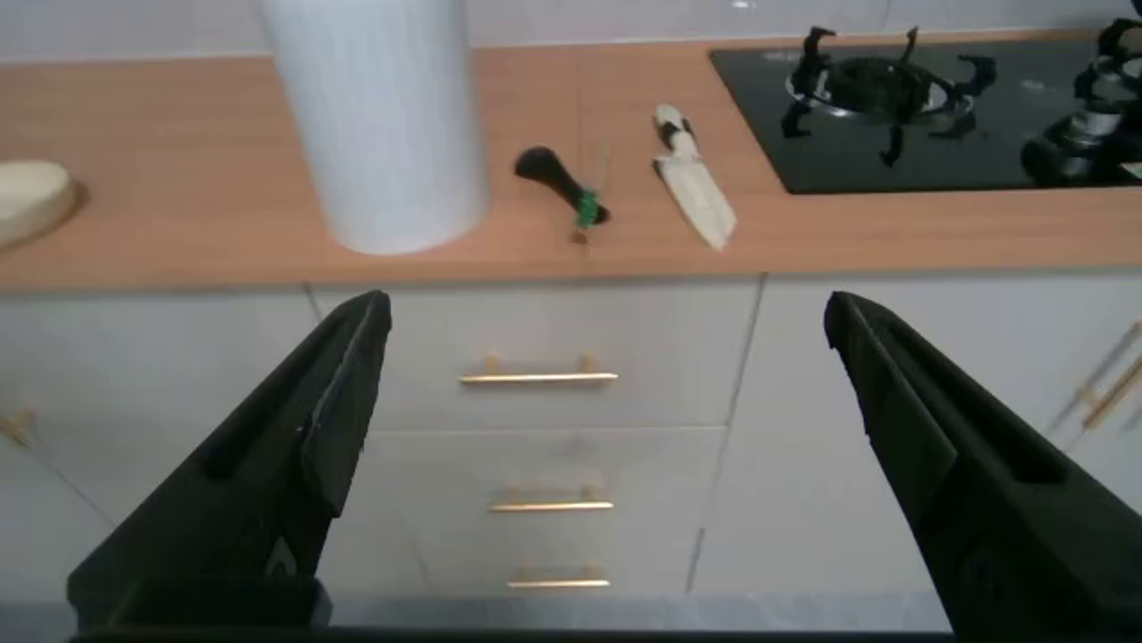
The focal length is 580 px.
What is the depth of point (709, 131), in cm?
64.1
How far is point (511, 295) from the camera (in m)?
0.518
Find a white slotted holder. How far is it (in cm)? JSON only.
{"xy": [375, 116], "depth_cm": 42.0}
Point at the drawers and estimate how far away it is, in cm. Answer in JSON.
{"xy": [536, 438], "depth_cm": 65.4}
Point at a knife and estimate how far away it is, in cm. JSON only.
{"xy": [695, 177], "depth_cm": 54.0}
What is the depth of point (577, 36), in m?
0.864
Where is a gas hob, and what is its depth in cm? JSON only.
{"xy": [894, 100], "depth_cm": 66.1}
